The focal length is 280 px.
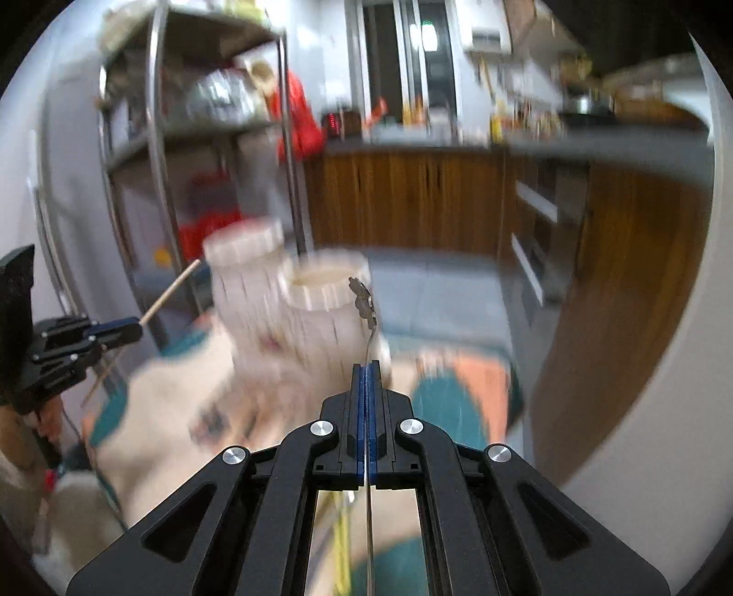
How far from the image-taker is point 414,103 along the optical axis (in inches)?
68.68

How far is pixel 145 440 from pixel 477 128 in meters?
2.22

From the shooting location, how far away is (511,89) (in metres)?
1.37

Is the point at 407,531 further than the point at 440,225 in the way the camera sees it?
No

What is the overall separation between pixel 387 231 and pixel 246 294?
1532mm

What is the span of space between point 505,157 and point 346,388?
150.3 centimetres

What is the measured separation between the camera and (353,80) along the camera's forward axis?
1642mm

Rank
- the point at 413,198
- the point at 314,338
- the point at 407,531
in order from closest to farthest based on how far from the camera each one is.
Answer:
the point at 407,531, the point at 314,338, the point at 413,198

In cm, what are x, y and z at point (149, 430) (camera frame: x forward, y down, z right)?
(21.9, 14.1, -24.2)

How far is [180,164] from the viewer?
78.6 centimetres

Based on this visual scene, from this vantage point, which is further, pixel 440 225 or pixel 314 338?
pixel 440 225

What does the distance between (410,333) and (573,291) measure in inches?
16.22

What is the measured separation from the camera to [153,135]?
15.11 inches

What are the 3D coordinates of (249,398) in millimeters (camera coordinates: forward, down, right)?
(273, 102, -127)

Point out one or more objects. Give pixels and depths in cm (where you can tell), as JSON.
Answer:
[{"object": "metal spoon", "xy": [364, 300]}, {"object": "shorter holder", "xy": [327, 302], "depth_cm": 21.0}]

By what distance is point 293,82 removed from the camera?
3.790 ft

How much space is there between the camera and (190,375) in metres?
0.30

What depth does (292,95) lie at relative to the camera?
3.880 ft
